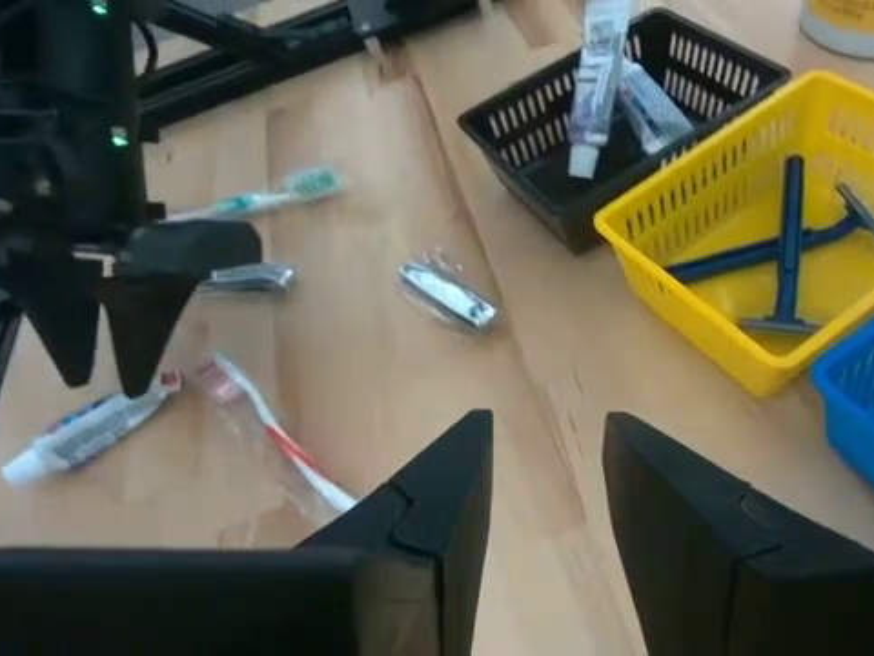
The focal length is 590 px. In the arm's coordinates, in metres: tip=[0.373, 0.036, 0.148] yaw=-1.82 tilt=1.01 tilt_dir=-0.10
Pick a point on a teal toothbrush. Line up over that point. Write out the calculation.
Teal toothbrush: at (315, 183)
Where the gripper would land: (625, 611)
Gap right in the picture: about -0.185 m
Gap up in the picture: about 0.290 m
Picture right, in the arm's axes = (cos(yaw), sin(yaw)) = (cos(-1.82), sin(-1.82)) = (-0.247, -0.969)
Picture up, in the arm's axes = (-sin(yaw), cos(yaw)) = (0.969, -0.247)
Move = gap right * picture right + gap up * picture up = -0.185 * (-0.247, -0.969) + 0.290 * (0.969, -0.247) = (0.327, 0.108) m
New position = tip + move = (0.373, 0.036) + (0.327, 0.108) = (0.700, 0.144) m
Length of the move = sqrt(0.327^2 + 0.108^2) = 0.344 m
Lined up before moving (within 0.02 m)? 0.344 >= 0.02, so no
